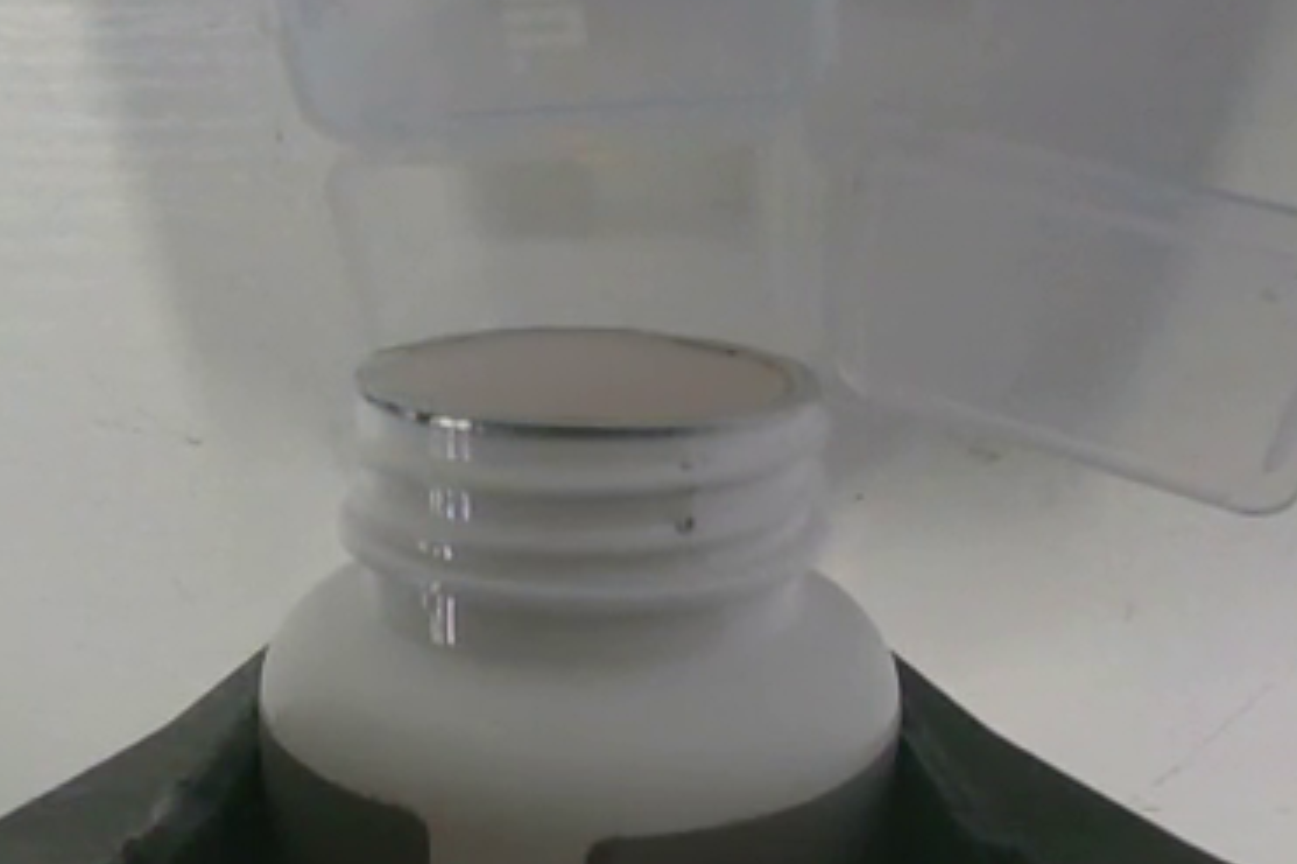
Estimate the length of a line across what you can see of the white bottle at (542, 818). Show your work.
True size: about 4.5 cm
Opposite edges: (274, 818), (875, 818)
Size in pixels = 875 - 274 = 601 px
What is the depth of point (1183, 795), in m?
0.220
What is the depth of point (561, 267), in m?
0.143
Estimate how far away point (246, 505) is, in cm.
17.5
